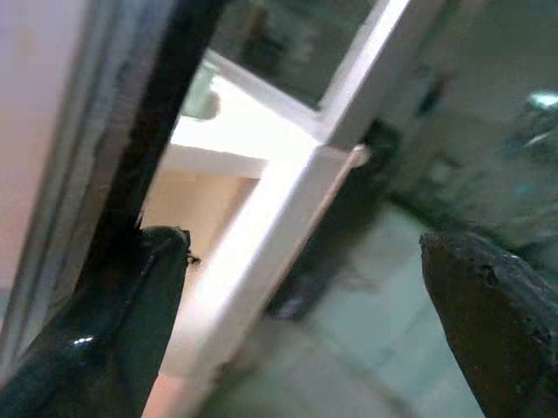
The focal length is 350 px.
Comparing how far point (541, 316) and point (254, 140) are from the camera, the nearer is point (541, 316).
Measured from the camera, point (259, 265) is 583 mm away.
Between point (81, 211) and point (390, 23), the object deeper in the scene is point (390, 23).
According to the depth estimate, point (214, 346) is 626 mm from the camera.
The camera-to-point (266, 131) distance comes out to 550 mm.
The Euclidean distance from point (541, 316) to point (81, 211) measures 88 mm.
